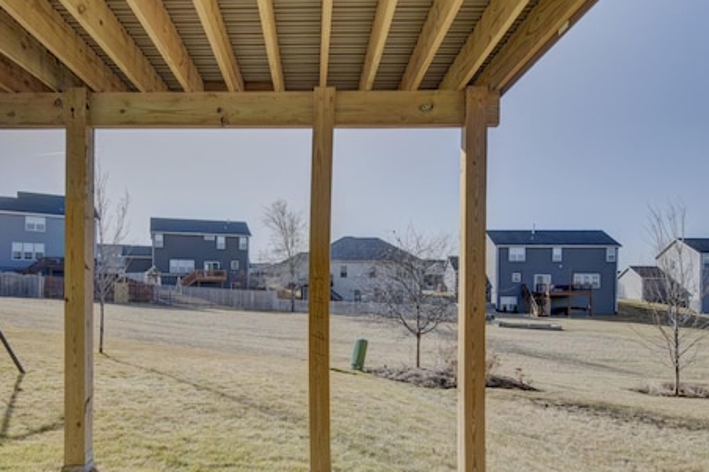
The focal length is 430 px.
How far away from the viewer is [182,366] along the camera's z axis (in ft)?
22.9

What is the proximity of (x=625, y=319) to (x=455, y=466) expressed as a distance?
27.4 m

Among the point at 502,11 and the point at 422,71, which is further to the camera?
the point at 422,71

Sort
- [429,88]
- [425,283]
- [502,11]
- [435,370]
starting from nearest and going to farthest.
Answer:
[502,11]
[429,88]
[435,370]
[425,283]

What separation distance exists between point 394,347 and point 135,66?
455 inches

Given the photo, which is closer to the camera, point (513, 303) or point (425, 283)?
point (425, 283)

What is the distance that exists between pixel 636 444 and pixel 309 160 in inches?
200

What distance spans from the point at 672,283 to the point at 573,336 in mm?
8011

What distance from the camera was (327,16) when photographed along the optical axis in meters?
2.35

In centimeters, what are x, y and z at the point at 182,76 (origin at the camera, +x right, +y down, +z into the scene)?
(-116, -106, 289)

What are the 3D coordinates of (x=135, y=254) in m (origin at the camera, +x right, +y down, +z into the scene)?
(-17.21, 1.51, 32.20)

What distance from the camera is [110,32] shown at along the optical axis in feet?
8.13

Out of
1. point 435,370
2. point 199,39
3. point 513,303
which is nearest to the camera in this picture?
point 199,39

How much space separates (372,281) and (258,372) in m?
6.25

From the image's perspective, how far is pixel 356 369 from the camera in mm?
9016

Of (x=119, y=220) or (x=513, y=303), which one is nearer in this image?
(x=119, y=220)

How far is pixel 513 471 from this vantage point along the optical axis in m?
3.72

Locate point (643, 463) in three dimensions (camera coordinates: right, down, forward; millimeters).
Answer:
(2862, 2295, 4488)

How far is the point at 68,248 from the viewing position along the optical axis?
275 cm

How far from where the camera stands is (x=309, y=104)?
9.86 feet

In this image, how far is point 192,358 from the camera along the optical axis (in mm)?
8033

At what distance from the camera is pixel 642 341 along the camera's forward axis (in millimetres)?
16950

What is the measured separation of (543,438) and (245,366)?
487 cm
